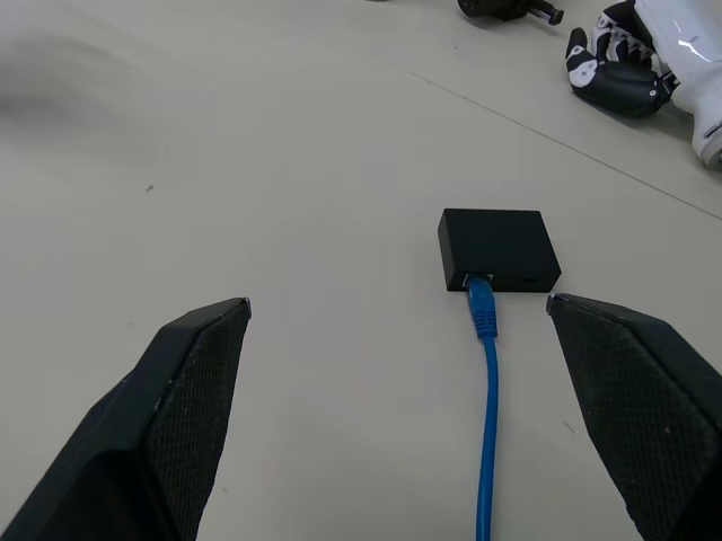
Q: Hey, how wide's the small black box seen at (502, 245)? [inches]
A: Maybe 2.2 in.
Q: What depth does the camera see the small black box seen at (502, 245) at? [inches]
A: The small black box seen at (502, 245) sits about 9.0 in away.
